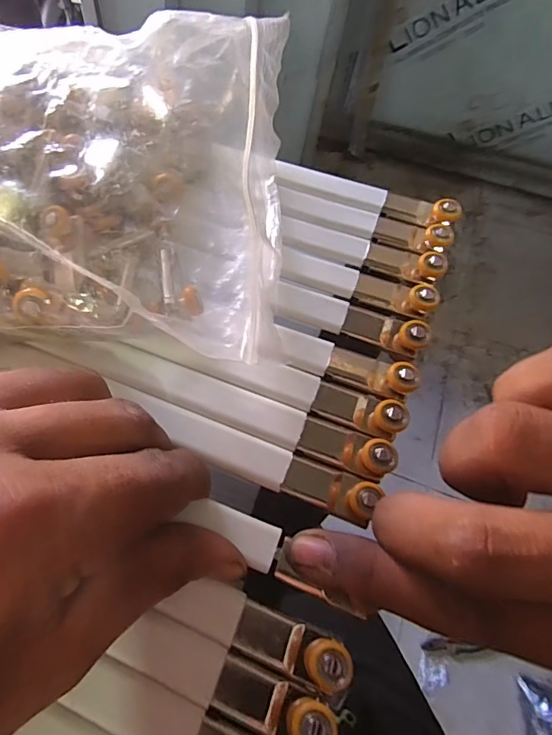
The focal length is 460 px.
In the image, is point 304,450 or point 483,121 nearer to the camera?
point 304,450

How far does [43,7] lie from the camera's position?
4.365 feet

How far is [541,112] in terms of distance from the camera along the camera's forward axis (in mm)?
1531

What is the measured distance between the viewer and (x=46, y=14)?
53.01 inches

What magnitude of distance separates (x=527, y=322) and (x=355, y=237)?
1.311m

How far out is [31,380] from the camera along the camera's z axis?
0.421 feet

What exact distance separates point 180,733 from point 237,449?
3.44 inches

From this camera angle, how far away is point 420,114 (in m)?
1.595

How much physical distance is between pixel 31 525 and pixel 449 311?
1.548 meters

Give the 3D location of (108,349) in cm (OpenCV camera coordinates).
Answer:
(-7.2, -0.8, 18.8)

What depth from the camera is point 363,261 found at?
224 millimetres

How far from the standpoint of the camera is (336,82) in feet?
5.255

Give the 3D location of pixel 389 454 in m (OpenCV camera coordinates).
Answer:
(0.039, 0.031, 0.175)

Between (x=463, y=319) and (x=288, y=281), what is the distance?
1.392 metres

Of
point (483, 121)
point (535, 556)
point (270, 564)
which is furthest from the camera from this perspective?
point (483, 121)

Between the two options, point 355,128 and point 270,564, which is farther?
point 355,128

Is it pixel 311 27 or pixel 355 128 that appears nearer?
pixel 311 27

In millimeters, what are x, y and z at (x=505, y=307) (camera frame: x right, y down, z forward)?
(642, -176, 1437)

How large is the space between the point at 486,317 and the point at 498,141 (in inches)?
25.78

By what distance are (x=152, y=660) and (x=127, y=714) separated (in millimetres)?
15

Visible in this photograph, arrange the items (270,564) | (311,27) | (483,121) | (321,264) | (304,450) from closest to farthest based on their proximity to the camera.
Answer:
(270,564) → (304,450) → (321,264) → (311,27) → (483,121)

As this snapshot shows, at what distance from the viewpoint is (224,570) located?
15.4 centimetres

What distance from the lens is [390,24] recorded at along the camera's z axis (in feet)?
4.567
